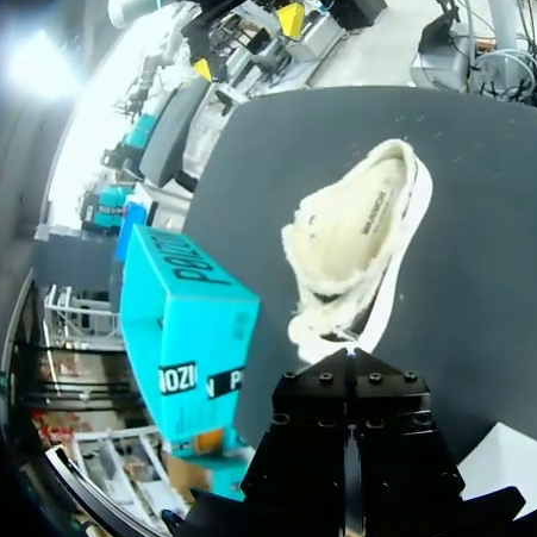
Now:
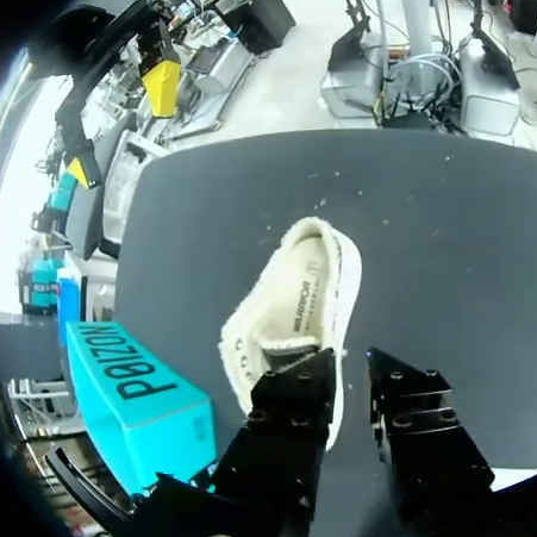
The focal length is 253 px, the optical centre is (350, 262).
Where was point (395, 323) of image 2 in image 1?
[452, 243]
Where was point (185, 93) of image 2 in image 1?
[274, 56]
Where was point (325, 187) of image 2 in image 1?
[408, 129]
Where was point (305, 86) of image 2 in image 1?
[395, 65]
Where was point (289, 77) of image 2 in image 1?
[381, 55]
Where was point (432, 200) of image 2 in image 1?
[497, 150]
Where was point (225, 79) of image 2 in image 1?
[316, 48]
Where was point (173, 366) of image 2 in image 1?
[230, 271]
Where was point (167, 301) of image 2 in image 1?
[243, 213]
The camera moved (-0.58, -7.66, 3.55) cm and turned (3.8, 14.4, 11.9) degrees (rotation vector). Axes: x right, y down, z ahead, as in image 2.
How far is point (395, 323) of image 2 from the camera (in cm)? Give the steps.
Same point in image 1: (452, 243)
Lens distortion: too large to triangulate
Estimated depth ≈ 23.7 cm
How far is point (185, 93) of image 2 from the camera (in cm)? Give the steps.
Same point in image 1: (274, 56)
Lens distortion: too large to triangulate
Estimated depth ≈ 143.1 cm
